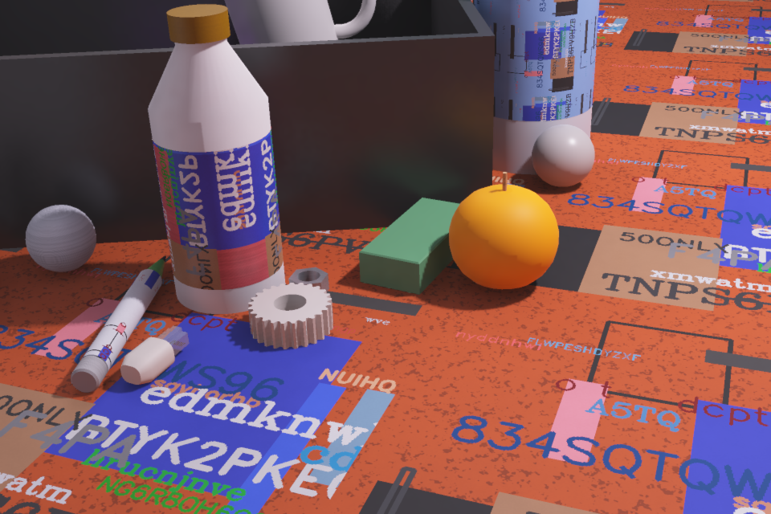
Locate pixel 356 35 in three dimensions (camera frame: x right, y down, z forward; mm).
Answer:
(-26, -198, 837)

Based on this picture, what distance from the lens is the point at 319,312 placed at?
0.48 m

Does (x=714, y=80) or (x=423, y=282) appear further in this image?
(x=714, y=80)

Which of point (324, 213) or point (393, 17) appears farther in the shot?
point (393, 17)

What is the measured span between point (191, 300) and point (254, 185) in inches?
2.99

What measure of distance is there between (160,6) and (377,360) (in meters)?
0.48

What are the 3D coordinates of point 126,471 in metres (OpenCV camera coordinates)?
(-0.109, 0.090, 0.393)

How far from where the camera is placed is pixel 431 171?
58.6cm

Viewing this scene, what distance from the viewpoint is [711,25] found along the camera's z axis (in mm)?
1054

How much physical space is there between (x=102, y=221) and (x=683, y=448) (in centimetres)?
37.4

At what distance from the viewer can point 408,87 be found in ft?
1.84

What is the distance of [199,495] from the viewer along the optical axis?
14.88 inches

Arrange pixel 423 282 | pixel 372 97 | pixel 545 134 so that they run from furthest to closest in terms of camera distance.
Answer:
1. pixel 545 134
2. pixel 372 97
3. pixel 423 282

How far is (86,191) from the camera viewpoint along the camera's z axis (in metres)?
0.58

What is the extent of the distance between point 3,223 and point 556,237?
340 mm

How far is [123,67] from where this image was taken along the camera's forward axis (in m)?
0.55

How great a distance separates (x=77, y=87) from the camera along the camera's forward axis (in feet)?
1.80

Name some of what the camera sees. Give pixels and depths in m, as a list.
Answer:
- box [410, 248]: 0.527 m
